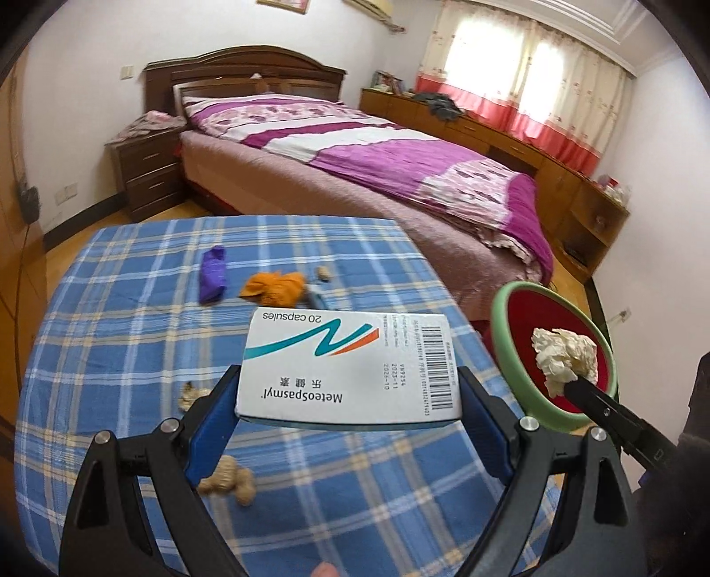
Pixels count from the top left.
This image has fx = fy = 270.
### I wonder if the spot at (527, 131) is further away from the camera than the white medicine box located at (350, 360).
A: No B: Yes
B: Yes

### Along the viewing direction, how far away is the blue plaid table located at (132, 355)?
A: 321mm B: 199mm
B: 199mm

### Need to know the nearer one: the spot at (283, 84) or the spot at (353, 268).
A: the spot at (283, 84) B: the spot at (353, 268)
B: the spot at (353, 268)

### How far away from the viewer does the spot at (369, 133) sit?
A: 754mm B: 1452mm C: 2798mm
B: 1452mm

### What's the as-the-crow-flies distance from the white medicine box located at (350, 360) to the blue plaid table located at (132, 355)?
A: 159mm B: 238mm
B: 238mm

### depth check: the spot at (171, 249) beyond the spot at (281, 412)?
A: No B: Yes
B: Yes

